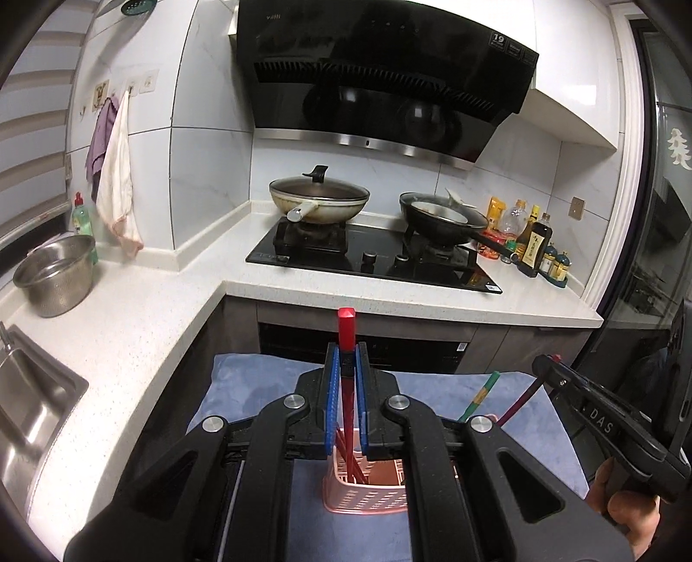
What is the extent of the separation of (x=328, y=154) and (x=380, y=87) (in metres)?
0.363

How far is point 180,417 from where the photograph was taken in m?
0.397

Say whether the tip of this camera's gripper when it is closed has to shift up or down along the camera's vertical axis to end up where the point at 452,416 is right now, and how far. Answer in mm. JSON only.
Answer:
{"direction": "down", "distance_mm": 203}

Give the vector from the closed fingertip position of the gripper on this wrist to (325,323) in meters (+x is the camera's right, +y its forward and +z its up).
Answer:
(-0.053, 0.522, -0.070)

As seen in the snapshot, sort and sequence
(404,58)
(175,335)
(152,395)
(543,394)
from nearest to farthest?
(152,395)
(175,335)
(543,394)
(404,58)

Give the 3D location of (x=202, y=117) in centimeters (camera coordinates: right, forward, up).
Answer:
(-38.3, 53.3, 43.4)

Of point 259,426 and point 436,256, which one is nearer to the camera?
point 259,426

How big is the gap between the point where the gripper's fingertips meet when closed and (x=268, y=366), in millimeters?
373

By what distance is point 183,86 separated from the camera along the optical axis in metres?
0.397

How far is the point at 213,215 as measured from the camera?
751 mm

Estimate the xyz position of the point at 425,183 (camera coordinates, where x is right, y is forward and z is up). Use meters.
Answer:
(0.334, 1.044, 0.411)

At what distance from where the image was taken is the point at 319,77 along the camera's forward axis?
2.221 feet

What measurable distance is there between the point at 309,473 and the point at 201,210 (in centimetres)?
70.7

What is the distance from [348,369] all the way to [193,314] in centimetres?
45.1

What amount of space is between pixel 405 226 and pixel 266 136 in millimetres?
690

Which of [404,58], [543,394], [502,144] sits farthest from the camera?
[502,144]

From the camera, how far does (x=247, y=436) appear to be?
6.5 cm

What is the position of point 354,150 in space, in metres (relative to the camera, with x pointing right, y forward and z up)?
(0.031, 0.984, 0.525)

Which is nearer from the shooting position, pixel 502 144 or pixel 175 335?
pixel 175 335

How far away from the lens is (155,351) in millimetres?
351

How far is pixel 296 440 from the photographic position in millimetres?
64

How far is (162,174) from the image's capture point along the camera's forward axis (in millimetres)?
467

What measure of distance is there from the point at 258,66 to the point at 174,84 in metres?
0.346

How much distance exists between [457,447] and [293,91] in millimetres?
987

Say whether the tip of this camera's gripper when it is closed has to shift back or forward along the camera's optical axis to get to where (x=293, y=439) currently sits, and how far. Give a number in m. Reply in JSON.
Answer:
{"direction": "back", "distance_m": 0.066}

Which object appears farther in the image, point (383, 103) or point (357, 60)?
point (383, 103)

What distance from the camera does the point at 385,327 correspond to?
65.9 centimetres
